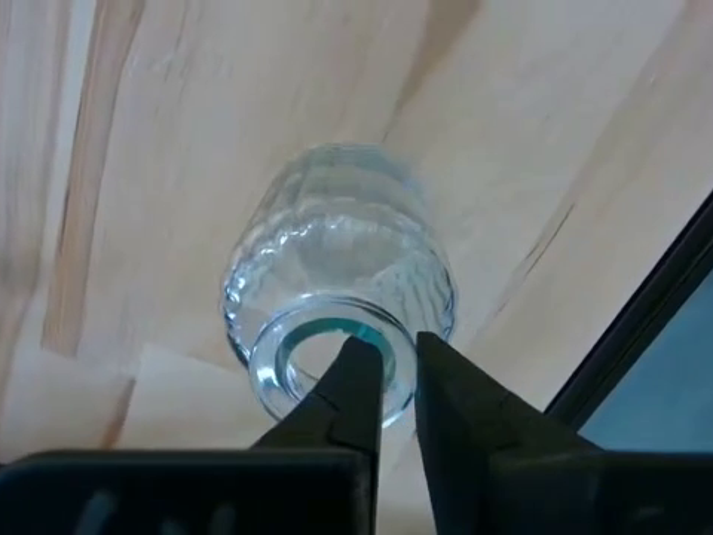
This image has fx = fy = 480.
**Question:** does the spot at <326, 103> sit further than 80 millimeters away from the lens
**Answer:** Yes

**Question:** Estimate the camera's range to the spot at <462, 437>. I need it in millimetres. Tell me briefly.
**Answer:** I'd estimate 74 millimeters.

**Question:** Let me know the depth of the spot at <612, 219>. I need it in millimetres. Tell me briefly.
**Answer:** The depth is 188 millimeters.

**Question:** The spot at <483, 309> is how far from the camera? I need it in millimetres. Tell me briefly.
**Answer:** Around 206 millimeters.

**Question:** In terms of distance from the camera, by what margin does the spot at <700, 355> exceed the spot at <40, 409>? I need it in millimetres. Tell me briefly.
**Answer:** It's 455 millimeters farther away.

